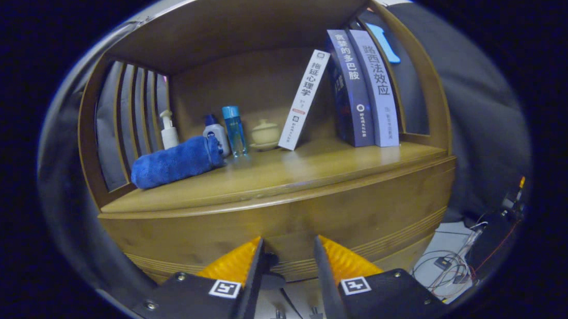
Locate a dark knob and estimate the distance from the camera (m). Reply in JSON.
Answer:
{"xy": [271, 261], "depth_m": 0.130}

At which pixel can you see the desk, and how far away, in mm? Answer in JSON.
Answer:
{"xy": [315, 170], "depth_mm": 168}

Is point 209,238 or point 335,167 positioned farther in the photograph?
point 335,167

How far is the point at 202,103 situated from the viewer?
0.451m

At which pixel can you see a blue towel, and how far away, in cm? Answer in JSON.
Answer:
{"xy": [176, 161], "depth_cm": 23.5}

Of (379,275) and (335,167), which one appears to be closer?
(379,275)

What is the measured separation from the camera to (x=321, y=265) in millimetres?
88

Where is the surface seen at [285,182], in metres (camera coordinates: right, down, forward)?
(0.001, 0.023, 0.147)

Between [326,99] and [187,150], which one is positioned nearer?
[187,150]

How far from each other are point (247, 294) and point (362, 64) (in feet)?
1.100

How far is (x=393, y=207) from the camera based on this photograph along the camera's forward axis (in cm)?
14.1

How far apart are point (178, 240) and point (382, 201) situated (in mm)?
211

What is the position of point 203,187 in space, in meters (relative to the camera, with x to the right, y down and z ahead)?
(-0.092, 0.035, 0.176)

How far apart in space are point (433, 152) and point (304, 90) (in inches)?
10.01

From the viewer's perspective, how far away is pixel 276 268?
0.139 m

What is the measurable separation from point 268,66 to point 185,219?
507 mm

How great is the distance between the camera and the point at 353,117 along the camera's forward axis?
0.252m

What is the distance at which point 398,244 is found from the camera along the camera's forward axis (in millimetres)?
152

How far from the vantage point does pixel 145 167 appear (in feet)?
0.684

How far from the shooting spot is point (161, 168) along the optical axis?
0.220 meters
